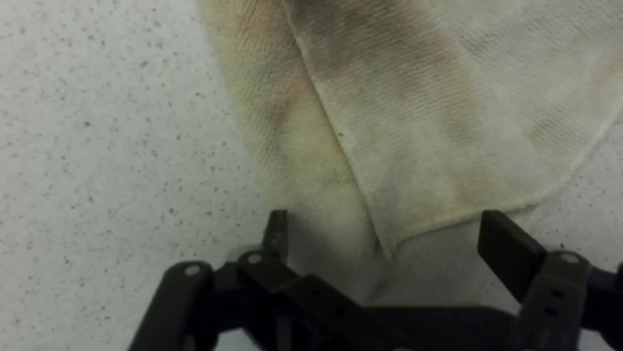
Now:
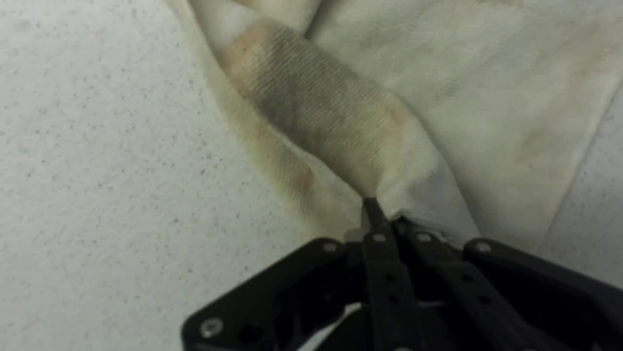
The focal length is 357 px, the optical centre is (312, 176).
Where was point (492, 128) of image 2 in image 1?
[508, 102]
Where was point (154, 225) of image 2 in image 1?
[53, 122]
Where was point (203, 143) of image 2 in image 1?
[155, 24]
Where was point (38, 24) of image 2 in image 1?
out of view
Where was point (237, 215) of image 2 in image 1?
[179, 136]
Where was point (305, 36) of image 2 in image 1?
out of view
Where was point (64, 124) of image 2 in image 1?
out of view
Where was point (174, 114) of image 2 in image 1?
out of view
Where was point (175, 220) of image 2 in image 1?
[87, 123]
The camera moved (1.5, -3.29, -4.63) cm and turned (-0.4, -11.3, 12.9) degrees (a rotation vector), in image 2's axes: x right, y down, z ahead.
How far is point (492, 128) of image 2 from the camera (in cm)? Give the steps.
Match in image 1: (508, 102)
Lens distortion: small
With the camera's turn undone = (508, 102) rotated by (0.4, 11.3, -12.9) degrees = (586, 33)
Parallax in y = 33 - 128 = -95 px
Pixels from centre = 33 - 176 = -143 px
Depth = (focal length * move down - pixels from centre * move ahead) / parallax = (357 * (-3.29) - (-143) * (-4.63)) / (-95) = (-1174.53 - 662.09) / (-95) = -1836.62 / (-95) = 19.3 cm
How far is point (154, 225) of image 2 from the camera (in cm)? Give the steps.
Match in image 1: (53, 122)
Lens distortion: small
With the camera's turn undone = (53, 122) rotated by (0.4, 11.3, -12.9) degrees = (143, 171)
Parallax in y = 171 - 225 = -54 px
Pixels from centre = 171 - 176 = -5 px
Depth = (focal length * move down - pixels from centre * move ahead) / parallax = (357 * (-3.29) - (-5) * (-4.63)) / (-54) = (-1174.53 - 23.15) / (-54) = -1197.68 / (-54) = 22.2 cm
